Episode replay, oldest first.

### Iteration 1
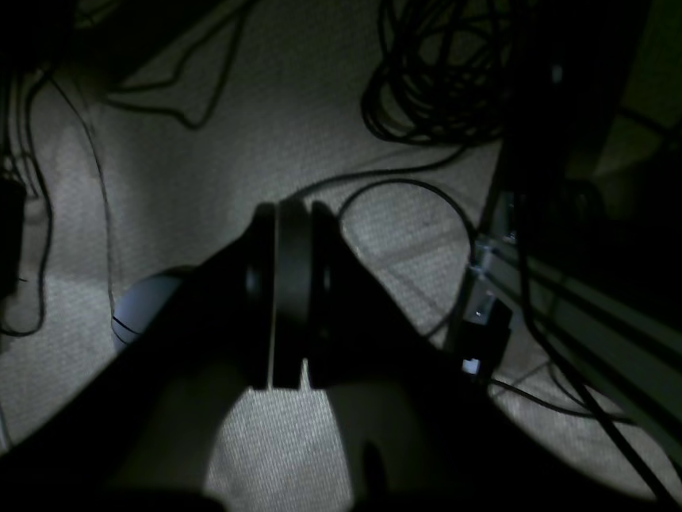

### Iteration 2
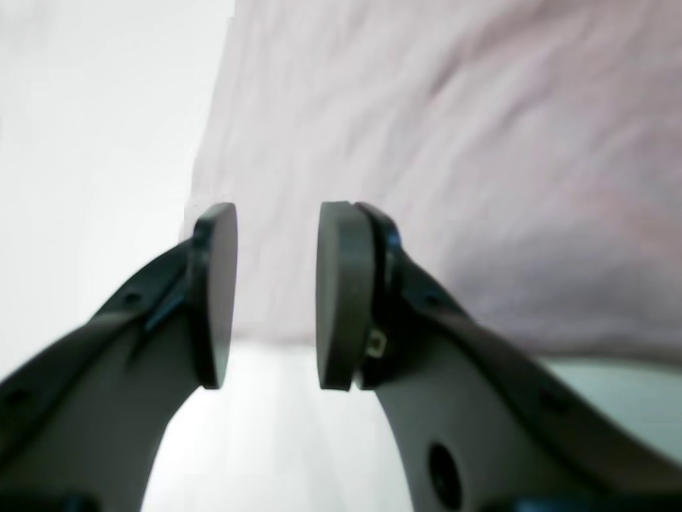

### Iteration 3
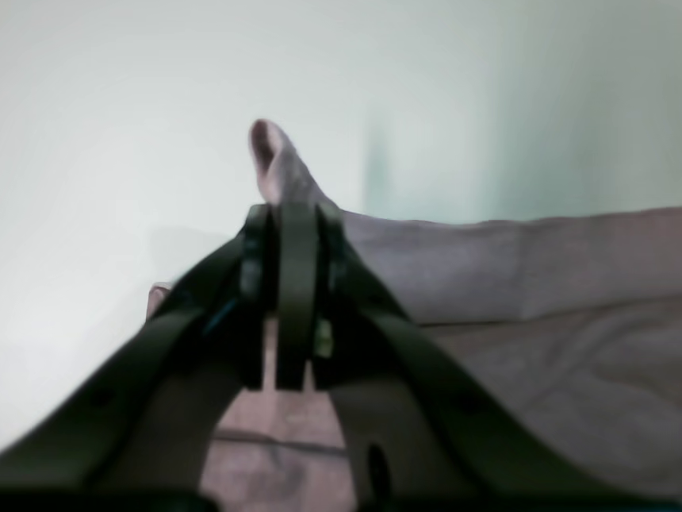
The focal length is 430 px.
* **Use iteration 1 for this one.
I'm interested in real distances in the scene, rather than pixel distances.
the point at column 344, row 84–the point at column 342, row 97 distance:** 0.6 inches
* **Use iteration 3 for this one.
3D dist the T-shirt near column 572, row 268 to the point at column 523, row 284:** 1.1 inches
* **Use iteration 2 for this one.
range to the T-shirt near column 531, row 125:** 8.6 inches
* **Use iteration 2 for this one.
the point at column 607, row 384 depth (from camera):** 7.2 inches
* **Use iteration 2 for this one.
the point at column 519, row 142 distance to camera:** 8.6 inches
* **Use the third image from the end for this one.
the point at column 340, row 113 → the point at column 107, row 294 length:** 17.8 inches
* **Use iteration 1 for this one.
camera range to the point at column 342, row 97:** 22.0 inches
